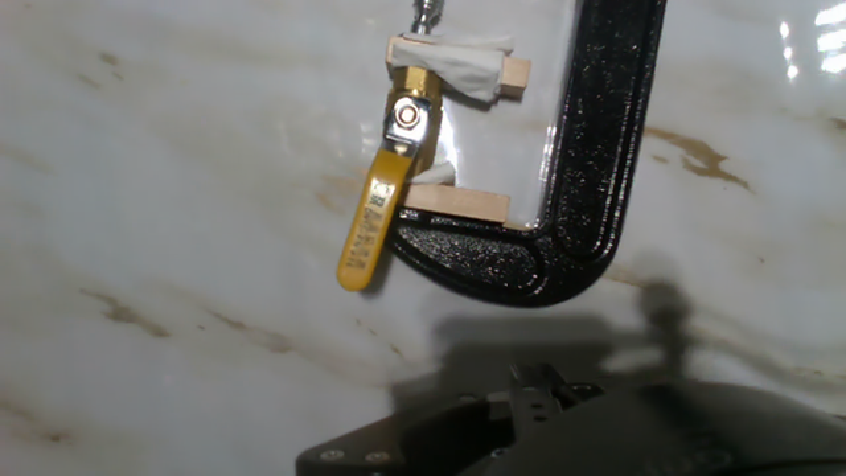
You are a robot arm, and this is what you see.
Q1. What distance is there between the black C-clamp at pixel x=602, y=159 and the yellow lever handle at pixel x=374, y=221, in millimeters?
A1. About 134 millimeters apart.

Q2. To grasp the yellow lever handle, what opening width is needed, in millimeters?
A2. About 16 millimeters across.

Q3. Let me know the length of the yellow lever handle. In millimeters, please.
A3. Maybe 69 millimeters.

Q4. Which is further into the scene, the yellow lever handle or the black C-clamp?
A4. The black C-clamp.

